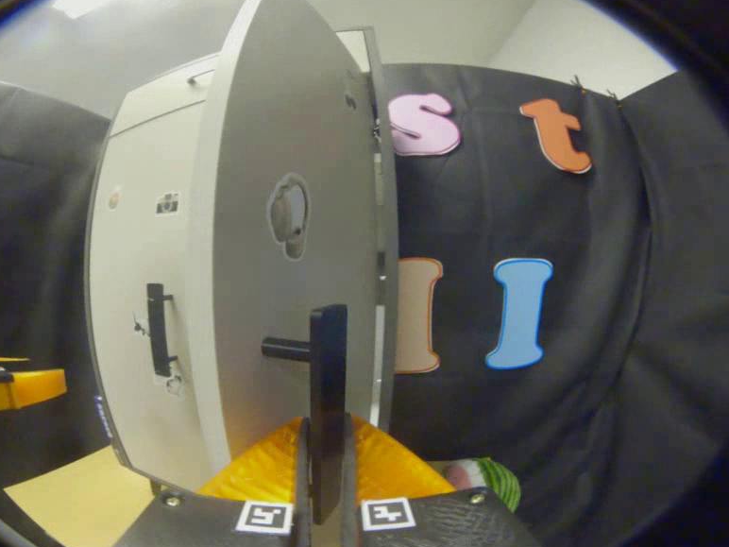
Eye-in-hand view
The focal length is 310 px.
- Out of the spot at pixel [455, 93] and the spot at pixel [520, 338], which one is the farther away? Answer in a sentence.
- I think the spot at pixel [520, 338].
- Which is farther away in this picture, the spot at pixel [483, 149] or the spot at pixel [492, 320]? Tell me briefly.
- The spot at pixel [492, 320], by depth.
- What depth would a depth sensor at the camera report for the spot at pixel [569, 407], in centimeters? Answer in a sentence.
- Its depth is about 67.1cm.
- Between the spot at pixel [547, 262] and the spot at pixel [442, 277], how far is it, in centimeters? Tell me briefly.
- approx 25.7cm
- For this image, is the spot at pixel [442, 277] less than 140cm away from the camera? Reply YES or NO.
- YES
- At what distance from the camera does the spot at pixel [547, 262] appear, in centimeters? Tell me briefly.
- Estimated at 60.8cm.
